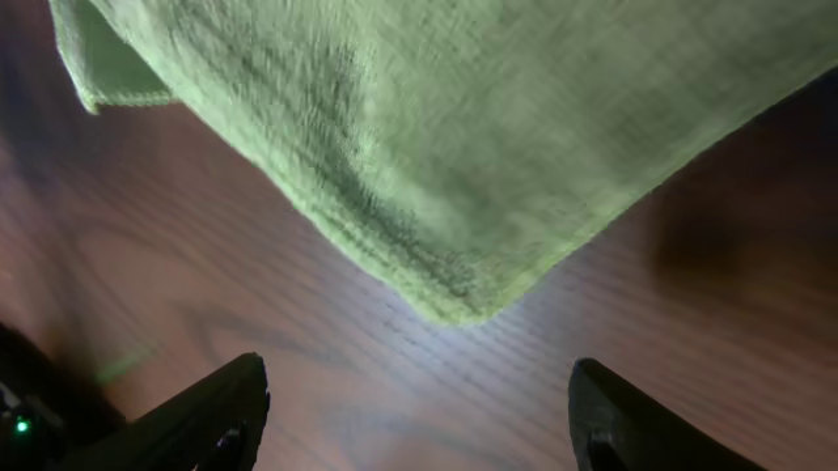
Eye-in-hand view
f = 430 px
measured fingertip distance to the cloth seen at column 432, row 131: 6 cm
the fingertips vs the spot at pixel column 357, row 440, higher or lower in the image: higher
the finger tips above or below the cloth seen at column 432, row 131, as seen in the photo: below
